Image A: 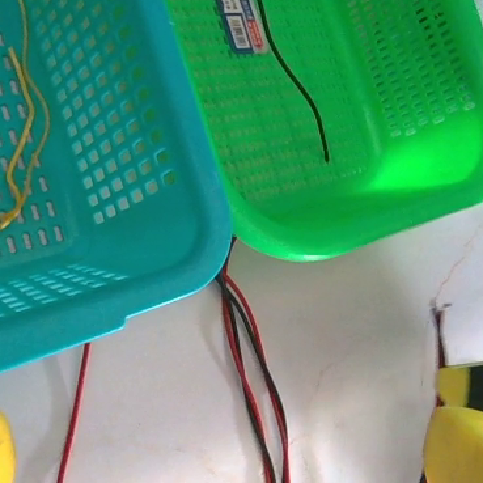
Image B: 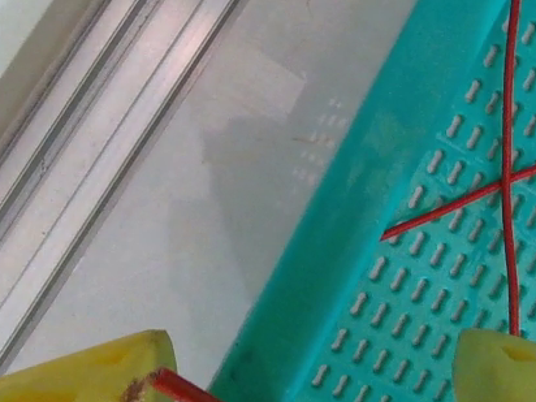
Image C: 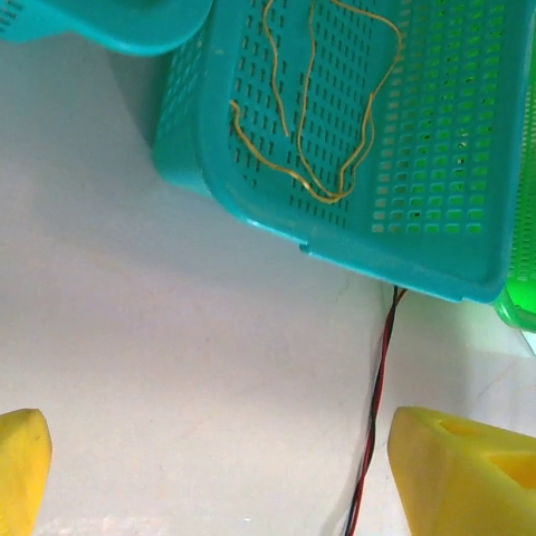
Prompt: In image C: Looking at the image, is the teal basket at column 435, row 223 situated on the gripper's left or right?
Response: Right, as far as I can tell.

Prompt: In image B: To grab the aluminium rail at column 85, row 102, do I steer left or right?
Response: Pretty sure it's left.

